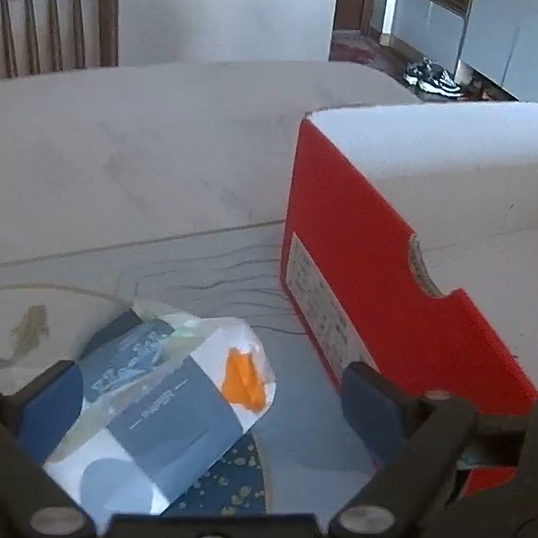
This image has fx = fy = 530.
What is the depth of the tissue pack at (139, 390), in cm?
21.1
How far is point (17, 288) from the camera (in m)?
0.298
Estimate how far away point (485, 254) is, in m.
0.333
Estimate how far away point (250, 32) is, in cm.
121.8
